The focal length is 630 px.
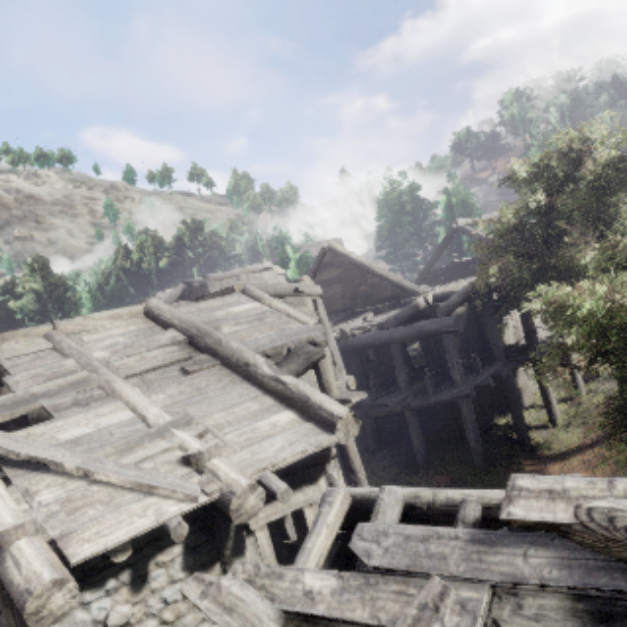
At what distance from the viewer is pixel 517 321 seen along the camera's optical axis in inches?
1023

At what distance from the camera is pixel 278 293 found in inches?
641

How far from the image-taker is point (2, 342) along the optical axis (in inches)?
480

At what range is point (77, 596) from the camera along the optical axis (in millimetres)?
7009

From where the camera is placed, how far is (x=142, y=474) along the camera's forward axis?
864 centimetres

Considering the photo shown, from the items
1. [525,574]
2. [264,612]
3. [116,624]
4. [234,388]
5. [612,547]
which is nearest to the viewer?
[612,547]

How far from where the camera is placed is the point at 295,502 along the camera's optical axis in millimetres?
9807

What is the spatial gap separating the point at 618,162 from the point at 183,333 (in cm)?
1230

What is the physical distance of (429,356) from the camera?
23.5m

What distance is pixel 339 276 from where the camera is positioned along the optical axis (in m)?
26.7

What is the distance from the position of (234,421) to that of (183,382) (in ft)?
5.21

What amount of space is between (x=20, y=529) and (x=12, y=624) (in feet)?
3.40

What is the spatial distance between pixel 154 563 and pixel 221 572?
995 millimetres

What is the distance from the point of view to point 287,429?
9.97m

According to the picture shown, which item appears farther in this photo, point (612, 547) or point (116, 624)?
point (116, 624)

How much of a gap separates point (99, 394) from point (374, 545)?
7300mm

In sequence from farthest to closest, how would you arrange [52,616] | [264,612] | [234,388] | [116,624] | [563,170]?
[563,170] → [234,388] → [116,624] → [52,616] → [264,612]

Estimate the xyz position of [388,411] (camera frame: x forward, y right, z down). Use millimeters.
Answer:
(22235, 2739, 3580)

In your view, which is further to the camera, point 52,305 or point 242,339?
point 52,305

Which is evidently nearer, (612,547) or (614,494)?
(612,547)

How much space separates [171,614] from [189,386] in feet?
12.8

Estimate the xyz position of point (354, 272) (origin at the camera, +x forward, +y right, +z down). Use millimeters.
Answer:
(25938, 1788, -1622)

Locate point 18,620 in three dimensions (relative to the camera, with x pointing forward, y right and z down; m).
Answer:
(7.22, -3.28, 3.46)
